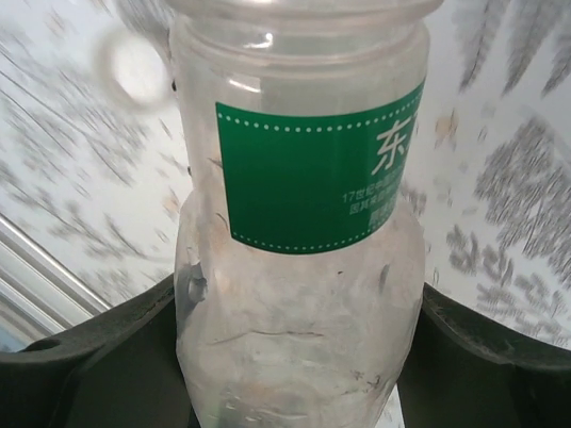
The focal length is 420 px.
As far as I can tell, the surface at (20, 219) is 279 millimeters from the camera.
As far as I can tell, the surface at (435, 73) is 195 millimeters from the camera.
As far as I can tell, the surface at (522, 176) is 208 millimeters from the camera.
As far as I can tell, the surface at (55, 54) is 225 millimeters from the camera.
As far as I can tell, the surface at (554, 128) is 196 millimeters from the camera.
As far as I can tell, the surface at (534, 281) is 232 millimeters from the camera.
